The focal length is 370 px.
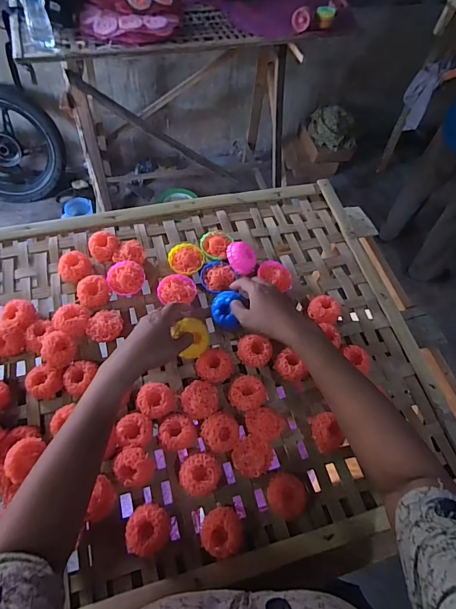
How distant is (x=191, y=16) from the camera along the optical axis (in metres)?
1.344

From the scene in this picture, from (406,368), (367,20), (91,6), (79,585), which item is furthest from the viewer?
(367,20)

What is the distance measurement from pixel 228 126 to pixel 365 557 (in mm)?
2194

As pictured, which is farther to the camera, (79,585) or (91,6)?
(91,6)

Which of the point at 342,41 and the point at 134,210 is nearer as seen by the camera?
the point at 134,210

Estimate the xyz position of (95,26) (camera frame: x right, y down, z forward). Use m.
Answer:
(-0.427, -0.893, 1.196)

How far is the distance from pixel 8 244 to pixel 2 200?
169.3cm

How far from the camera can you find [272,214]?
2.438 ft

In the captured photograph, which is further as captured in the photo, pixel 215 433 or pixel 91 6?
pixel 91 6

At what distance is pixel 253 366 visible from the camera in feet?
1.879

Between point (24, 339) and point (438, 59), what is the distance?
2180 millimetres

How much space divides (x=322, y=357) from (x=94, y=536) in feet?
1.202

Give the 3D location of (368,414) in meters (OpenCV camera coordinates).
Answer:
(0.166, 0.130, 0.438)

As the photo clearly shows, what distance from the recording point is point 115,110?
141.1cm

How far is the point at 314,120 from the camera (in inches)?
85.15

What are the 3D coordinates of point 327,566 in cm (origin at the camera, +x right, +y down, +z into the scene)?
(12.8, 33.9, 48.0)

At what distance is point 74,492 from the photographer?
38.9 centimetres

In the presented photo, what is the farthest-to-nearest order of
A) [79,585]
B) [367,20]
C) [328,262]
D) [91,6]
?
[367,20] > [91,6] > [328,262] > [79,585]

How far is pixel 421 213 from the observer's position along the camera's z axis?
6.009ft

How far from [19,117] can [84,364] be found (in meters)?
1.794

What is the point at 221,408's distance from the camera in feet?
1.790

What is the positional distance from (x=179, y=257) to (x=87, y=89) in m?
1.030

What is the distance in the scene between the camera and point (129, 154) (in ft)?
7.072
